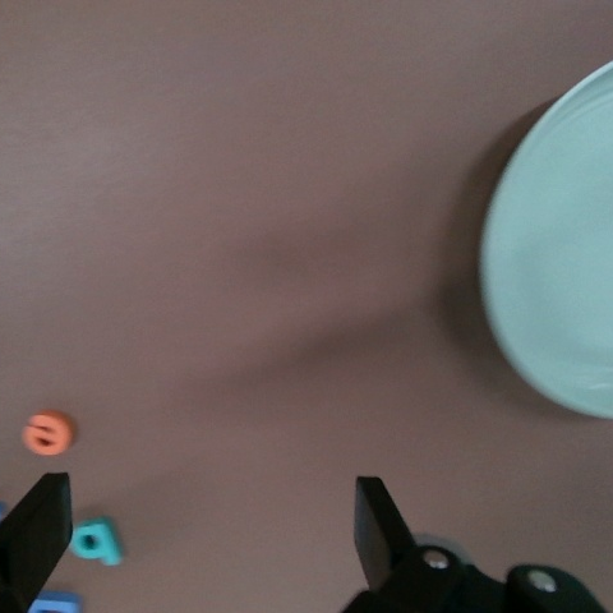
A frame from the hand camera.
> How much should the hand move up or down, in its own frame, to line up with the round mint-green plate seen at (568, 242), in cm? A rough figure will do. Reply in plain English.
Move the gripper 8 cm up.
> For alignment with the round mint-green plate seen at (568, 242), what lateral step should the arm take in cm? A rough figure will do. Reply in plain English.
From here, 19 cm to the right.
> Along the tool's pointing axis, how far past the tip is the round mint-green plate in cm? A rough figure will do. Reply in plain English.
Approximately 12 cm.
